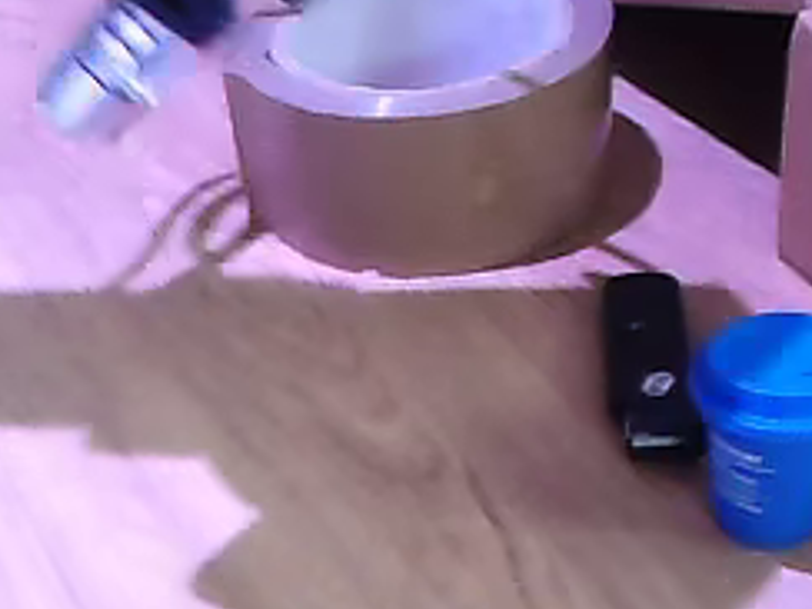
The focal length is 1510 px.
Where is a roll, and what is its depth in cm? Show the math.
Pixel: (424, 101)
Endpoints: (232, 119), (611, 108)
Apparent span = sqrt((611 - 232)^2 + (119 - 108)^2) = 379 px
Actual span: about 10.4 cm
Depth = focal length * actual span / apparent span = 1510 * 10.4 / 379 = 41.4 cm
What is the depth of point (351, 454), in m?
0.361
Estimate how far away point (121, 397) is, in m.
0.387
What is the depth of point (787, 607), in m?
0.310
